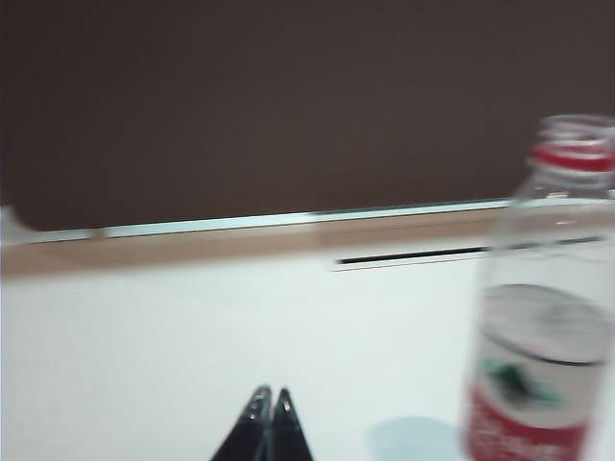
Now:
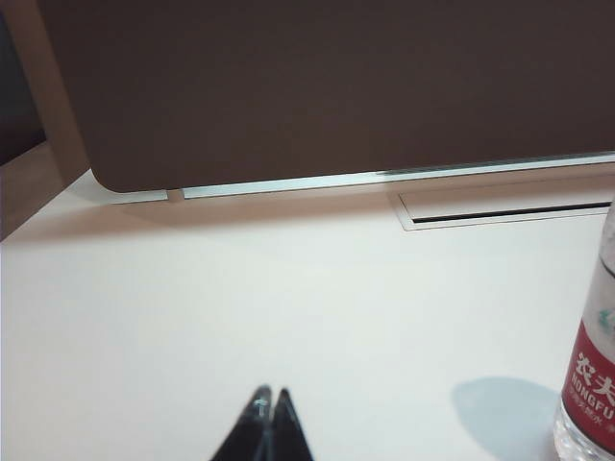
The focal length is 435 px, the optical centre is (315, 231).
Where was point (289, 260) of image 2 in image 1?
[217, 303]
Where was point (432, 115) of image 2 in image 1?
[355, 163]
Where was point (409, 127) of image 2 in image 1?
[334, 172]
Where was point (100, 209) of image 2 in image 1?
[15, 249]
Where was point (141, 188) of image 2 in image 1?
[62, 227]
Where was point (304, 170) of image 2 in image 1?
[233, 211]
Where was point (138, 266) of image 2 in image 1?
[56, 312]
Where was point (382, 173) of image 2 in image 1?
[308, 214]
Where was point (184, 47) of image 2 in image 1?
[112, 91]
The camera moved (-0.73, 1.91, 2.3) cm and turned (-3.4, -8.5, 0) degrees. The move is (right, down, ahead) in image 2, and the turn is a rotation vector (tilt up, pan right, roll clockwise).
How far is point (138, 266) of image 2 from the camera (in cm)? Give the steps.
Match in image 1: (56, 312)
Lens distortion: small
Corrected for the turn = (56, 312) rotated by (3.4, 8.5, 0) degrees = (139, 281)
Shift in y = 281 - 266 = 15 px
Pixels from centre = 281 - 231 = 50 px
Depth = (focal length × move down - pixels from centre × move ahead) / shift = (435 × 1.91 - 50 × 2.3) / 15 = (830.85 - 115) / 15 = 715.85 / 15 = 47.7 cm
